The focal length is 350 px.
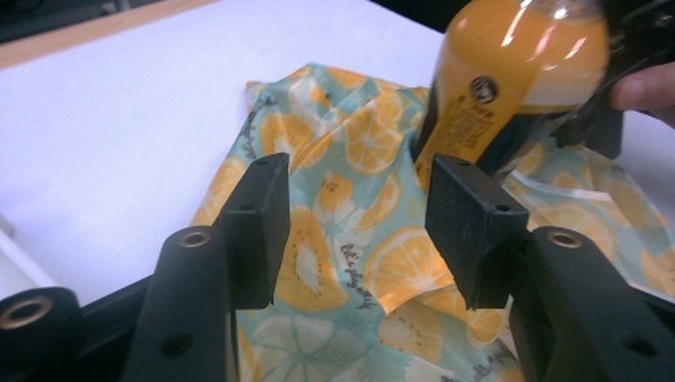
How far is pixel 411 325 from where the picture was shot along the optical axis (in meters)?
0.161

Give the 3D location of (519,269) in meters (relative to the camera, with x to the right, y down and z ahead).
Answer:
(0.039, 0.017, 0.073)

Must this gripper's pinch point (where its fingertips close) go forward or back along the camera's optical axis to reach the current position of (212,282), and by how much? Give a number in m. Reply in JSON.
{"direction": "back", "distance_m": 0.046}

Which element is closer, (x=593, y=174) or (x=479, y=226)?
(x=479, y=226)

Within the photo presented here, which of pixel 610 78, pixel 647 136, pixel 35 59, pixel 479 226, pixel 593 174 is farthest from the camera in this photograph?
pixel 647 136

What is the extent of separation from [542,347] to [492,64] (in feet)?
0.319

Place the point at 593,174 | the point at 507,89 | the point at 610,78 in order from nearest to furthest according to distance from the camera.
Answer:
the point at 507,89
the point at 610,78
the point at 593,174

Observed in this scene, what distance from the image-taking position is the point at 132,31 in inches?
12.83

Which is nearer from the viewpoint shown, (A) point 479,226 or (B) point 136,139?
(A) point 479,226

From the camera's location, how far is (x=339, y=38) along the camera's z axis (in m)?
0.372

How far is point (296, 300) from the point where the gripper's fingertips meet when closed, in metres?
0.069

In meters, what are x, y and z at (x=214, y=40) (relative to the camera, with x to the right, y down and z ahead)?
(-0.120, -0.147, 0.335)

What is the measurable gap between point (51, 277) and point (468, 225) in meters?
0.199

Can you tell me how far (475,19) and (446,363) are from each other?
144 mm

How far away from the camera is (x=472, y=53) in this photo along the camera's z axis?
0.423 feet

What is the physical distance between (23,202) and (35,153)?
41 mm

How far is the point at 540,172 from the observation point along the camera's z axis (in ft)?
0.728

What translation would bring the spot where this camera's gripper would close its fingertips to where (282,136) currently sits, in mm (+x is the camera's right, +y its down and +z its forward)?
(-36, -26, 87)

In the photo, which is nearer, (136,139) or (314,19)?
(136,139)

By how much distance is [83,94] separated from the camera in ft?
0.853

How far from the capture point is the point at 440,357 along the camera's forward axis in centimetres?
15.5

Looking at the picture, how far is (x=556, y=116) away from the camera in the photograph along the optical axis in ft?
0.431

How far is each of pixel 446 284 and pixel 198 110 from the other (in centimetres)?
21.8

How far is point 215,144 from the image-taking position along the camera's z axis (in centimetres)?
24.7

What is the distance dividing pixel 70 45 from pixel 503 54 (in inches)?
14.08

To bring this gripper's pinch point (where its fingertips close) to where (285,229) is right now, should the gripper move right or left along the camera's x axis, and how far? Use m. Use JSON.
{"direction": "left", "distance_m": 0.020}

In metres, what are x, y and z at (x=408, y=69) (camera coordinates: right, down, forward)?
(0.072, -0.124, 0.351)
